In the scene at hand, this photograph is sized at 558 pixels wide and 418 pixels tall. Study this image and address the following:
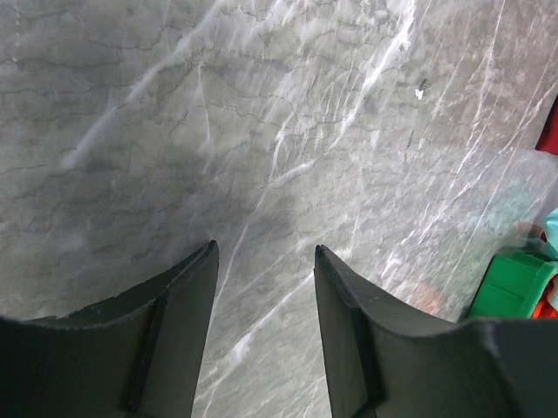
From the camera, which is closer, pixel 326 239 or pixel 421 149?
pixel 326 239

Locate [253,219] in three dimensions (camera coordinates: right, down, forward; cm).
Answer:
(-1.1, 0.4, 16.1)

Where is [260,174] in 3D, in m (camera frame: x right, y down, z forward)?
(-0.008, -0.017, 0.155)

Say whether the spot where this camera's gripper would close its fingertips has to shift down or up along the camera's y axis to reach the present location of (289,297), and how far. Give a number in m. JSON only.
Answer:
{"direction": "down", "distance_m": 0.033}

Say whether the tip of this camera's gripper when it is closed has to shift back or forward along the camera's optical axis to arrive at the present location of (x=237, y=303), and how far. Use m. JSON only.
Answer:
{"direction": "forward", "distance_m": 0.025}

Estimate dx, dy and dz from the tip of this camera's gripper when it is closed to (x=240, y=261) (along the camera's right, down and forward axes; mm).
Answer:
(-12, 7, 17)

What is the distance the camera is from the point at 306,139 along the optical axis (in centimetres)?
16.5

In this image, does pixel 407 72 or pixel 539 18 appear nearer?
pixel 407 72

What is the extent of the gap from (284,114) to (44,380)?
12.9cm

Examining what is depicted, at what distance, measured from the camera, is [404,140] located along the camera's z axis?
0.218 m

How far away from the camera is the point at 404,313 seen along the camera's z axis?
0.075 meters

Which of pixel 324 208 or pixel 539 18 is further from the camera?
pixel 539 18

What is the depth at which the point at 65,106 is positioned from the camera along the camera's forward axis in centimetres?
10.0

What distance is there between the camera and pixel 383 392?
6.1cm

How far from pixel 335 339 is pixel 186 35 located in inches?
4.26

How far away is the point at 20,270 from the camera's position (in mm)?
108

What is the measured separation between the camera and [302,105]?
0.513ft

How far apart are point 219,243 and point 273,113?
62mm

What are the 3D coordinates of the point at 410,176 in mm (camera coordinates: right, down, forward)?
(93, -24, 238)

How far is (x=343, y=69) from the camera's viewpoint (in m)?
0.164

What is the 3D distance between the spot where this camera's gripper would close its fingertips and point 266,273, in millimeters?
34

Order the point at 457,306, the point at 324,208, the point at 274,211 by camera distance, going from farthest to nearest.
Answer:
the point at 457,306, the point at 324,208, the point at 274,211

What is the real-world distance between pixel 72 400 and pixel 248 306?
12.9cm

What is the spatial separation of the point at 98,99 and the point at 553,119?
1.560 feet

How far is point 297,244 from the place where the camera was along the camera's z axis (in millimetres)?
188

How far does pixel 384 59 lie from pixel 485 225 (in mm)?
279

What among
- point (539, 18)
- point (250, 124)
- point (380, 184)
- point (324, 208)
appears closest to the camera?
point (250, 124)
